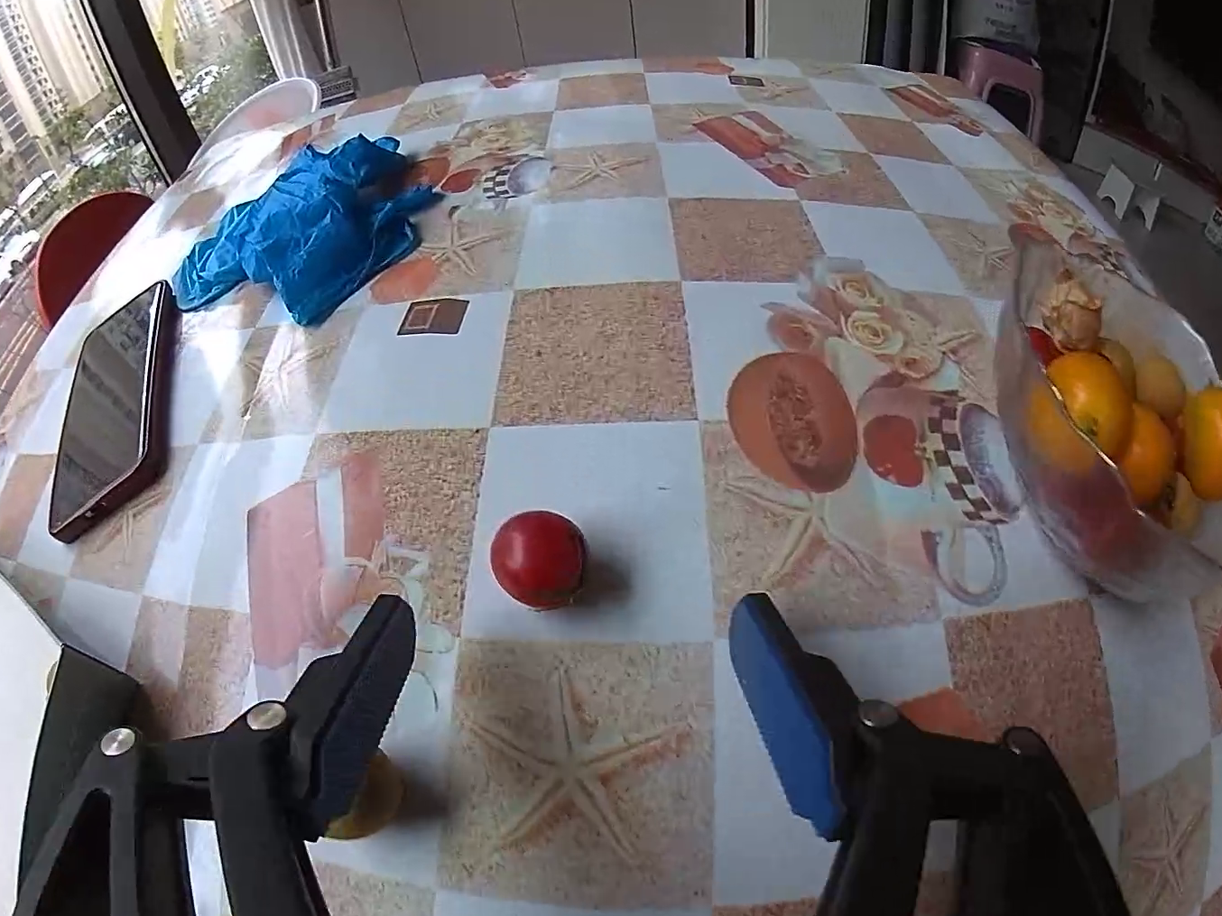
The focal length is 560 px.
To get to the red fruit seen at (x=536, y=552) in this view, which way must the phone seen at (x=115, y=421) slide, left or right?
Right.
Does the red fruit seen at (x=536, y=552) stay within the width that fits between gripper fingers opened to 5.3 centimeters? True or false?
True.
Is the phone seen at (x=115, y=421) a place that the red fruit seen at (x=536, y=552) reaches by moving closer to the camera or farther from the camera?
Farther.
